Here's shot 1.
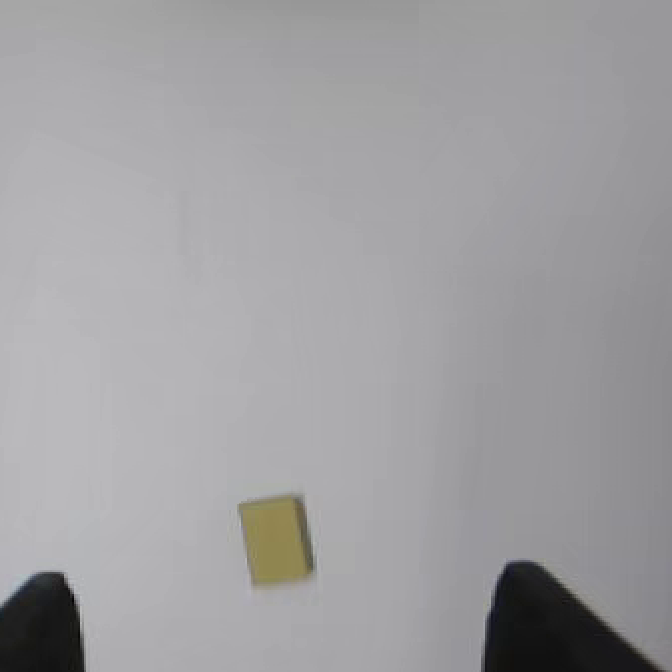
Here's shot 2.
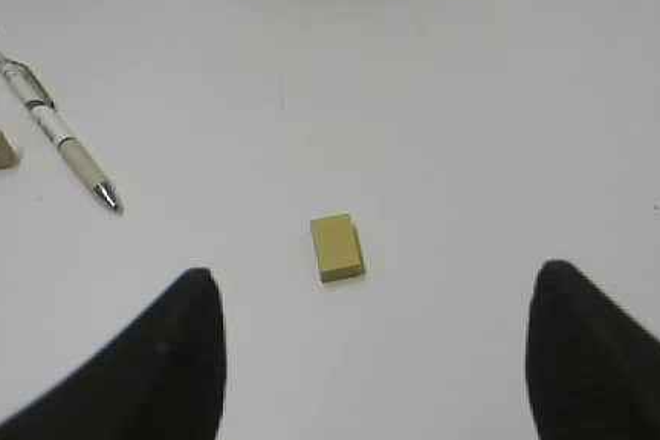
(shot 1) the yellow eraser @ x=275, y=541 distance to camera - 36 cm.
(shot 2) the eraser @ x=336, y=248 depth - 38 cm.
